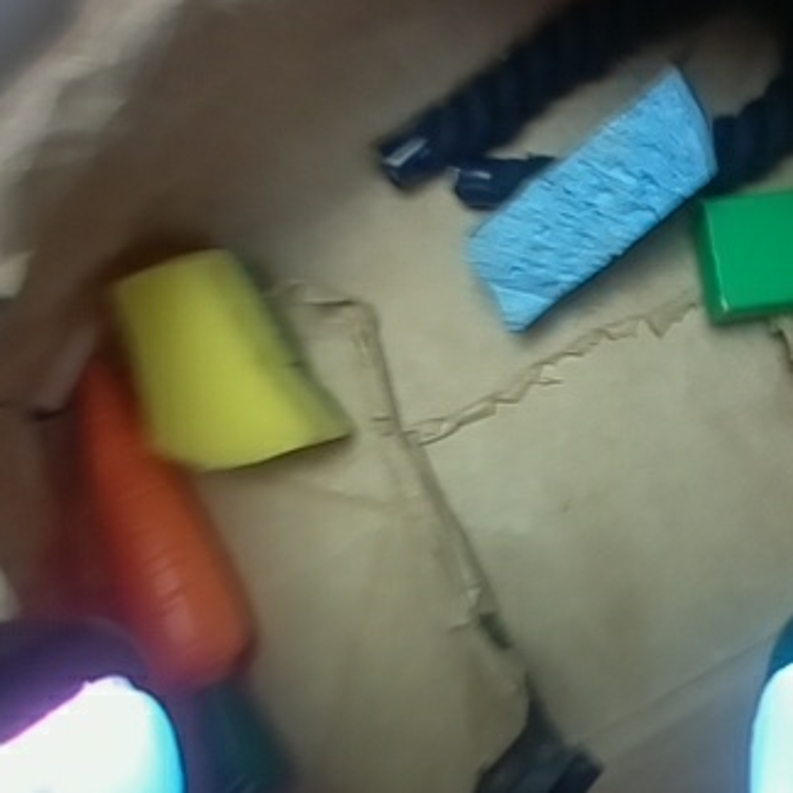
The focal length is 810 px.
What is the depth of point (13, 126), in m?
0.139
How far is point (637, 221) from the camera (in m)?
0.190
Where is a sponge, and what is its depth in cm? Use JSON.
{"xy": [231, 400], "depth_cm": 20.0}
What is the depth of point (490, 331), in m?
0.225
